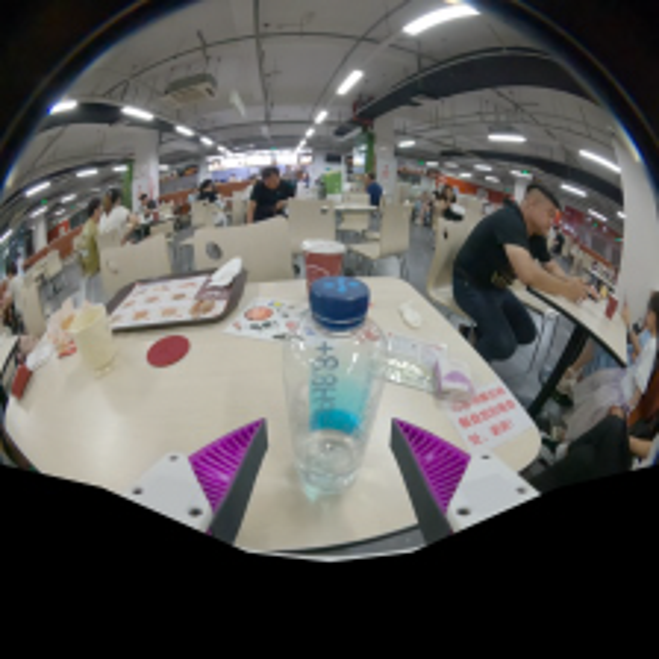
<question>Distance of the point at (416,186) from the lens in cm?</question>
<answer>605</answer>
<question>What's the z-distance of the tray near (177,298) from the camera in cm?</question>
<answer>55</answer>
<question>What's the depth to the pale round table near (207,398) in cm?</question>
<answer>32</answer>
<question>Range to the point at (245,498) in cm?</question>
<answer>9</answer>
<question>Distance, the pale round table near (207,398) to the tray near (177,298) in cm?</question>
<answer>35</answer>
